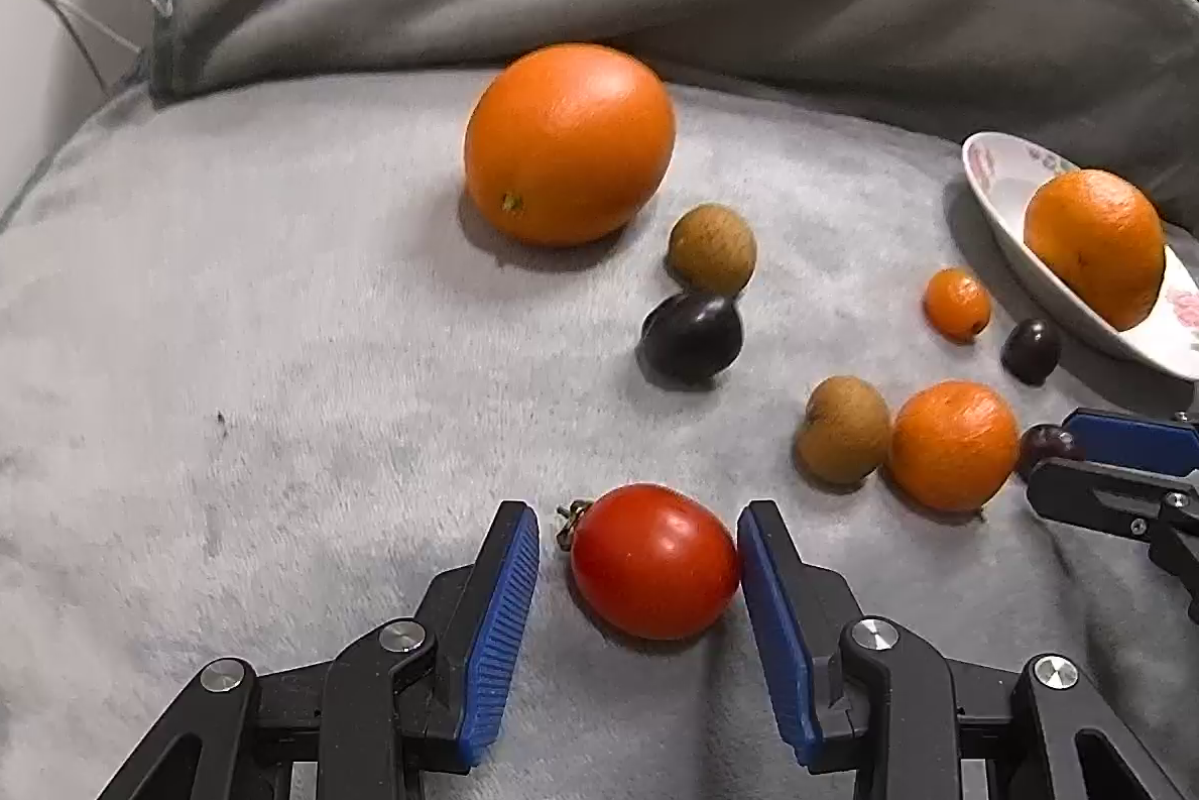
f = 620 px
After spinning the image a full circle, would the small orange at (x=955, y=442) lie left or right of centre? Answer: Right
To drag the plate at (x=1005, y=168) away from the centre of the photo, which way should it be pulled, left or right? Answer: Right
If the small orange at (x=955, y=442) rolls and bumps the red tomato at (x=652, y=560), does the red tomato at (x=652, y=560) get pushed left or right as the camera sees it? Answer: Left
